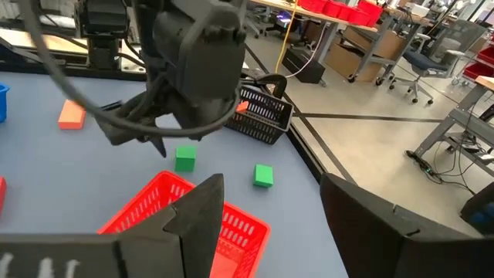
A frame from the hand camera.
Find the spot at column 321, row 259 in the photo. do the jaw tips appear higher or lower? The jaw tips are higher in the photo.
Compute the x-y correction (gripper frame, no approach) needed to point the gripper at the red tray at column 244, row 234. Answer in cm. To line the gripper up with the red tray at column 244, row 234 in its own frame, it should move 1.5 cm to the left and 16.0 cm down.
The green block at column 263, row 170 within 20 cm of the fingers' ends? No
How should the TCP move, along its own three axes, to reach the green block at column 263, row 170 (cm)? The hand-frame displacement from the fingertips to the green block at column 263, row 170 is 1.5 cm to the right, 13.4 cm down and 27.0 cm forward.
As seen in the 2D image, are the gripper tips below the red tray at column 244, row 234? No.
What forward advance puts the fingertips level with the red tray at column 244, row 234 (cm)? Measured along the approach axis, the fingertips are short of the red tray at column 244, row 234 by 15.0 cm.
